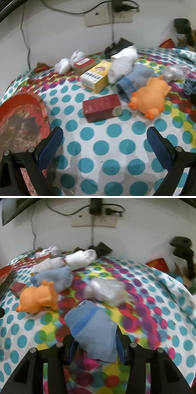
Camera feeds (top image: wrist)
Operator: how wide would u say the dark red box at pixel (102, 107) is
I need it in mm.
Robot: 39mm
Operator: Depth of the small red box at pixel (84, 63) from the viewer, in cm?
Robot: 23.7cm
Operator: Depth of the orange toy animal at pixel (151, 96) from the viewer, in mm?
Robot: 141mm
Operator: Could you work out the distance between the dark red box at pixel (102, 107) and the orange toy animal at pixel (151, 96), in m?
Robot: 0.077m
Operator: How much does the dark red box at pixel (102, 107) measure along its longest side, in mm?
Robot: 60mm
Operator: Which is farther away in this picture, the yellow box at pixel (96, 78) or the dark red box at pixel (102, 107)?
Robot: the yellow box
